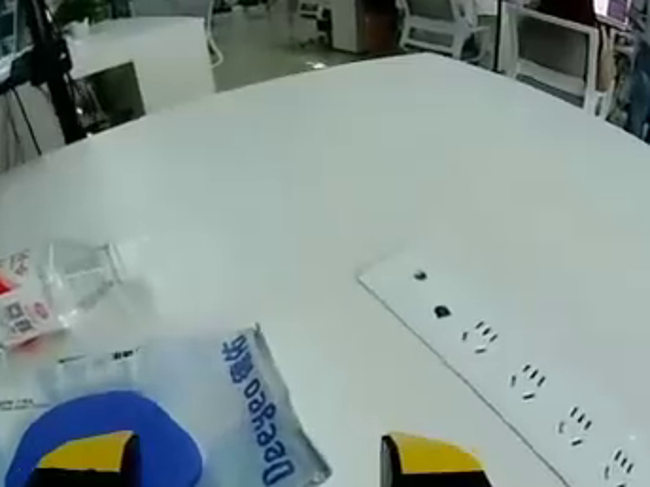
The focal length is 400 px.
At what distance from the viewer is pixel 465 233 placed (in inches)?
12.32

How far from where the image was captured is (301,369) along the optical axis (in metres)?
0.217

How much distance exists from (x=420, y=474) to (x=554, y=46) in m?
1.948

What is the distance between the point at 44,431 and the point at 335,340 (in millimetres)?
178

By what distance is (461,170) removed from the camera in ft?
1.294

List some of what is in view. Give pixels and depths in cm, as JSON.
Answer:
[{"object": "white power strip", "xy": [533, 382], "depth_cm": 20.5}]

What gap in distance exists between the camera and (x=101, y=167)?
0.420 m

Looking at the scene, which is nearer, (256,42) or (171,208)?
(171,208)

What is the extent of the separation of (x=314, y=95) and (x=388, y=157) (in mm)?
225

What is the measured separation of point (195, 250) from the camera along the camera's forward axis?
297 millimetres

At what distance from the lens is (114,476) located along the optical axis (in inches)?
2.80

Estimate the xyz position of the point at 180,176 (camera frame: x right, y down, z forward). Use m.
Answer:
(-0.148, -0.071, 0.390)

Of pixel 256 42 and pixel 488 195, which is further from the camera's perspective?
pixel 256 42

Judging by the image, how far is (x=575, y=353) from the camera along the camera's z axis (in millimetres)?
217

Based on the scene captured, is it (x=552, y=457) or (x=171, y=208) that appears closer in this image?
(x=552, y=457)

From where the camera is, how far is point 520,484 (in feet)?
0.518

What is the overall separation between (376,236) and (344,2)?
13.146ft

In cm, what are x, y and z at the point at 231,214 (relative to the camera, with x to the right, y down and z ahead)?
(-7.9, -2.5, 33.5)
